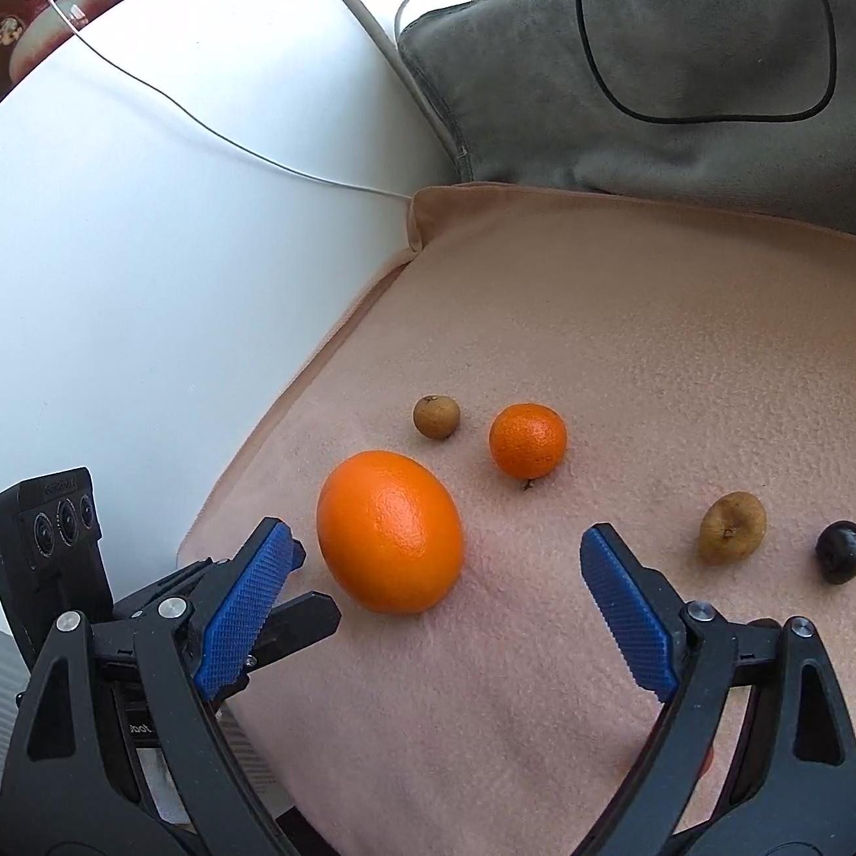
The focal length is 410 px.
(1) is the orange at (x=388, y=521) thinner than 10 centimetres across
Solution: yes
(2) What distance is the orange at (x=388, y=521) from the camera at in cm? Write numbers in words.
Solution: fifteen centimetres
